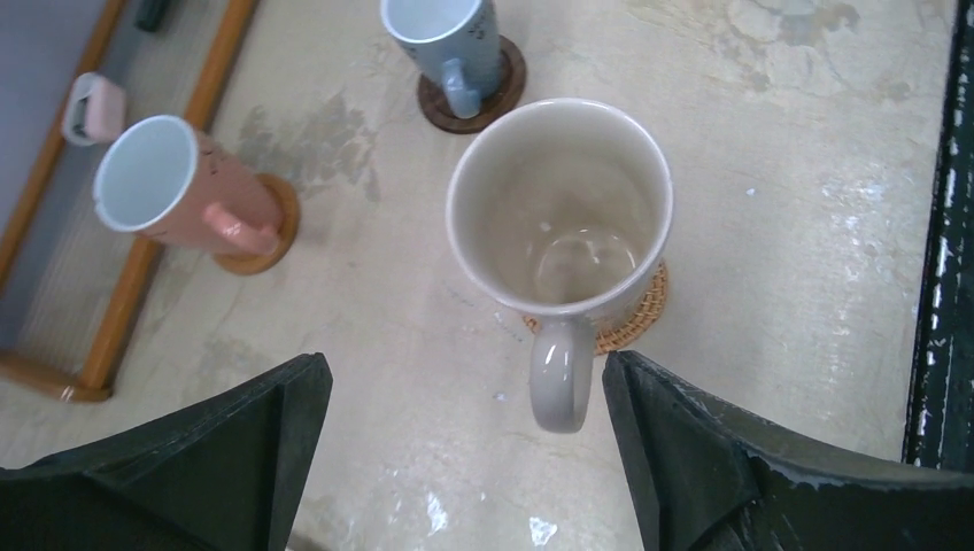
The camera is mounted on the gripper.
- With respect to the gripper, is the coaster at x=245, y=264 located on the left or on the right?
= left
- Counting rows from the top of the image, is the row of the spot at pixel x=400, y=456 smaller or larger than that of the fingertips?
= larger
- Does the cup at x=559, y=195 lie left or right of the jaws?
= right
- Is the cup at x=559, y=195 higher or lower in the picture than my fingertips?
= higher
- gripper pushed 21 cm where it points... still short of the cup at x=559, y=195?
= no
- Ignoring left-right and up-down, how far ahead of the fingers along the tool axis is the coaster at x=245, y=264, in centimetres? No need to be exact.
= 20
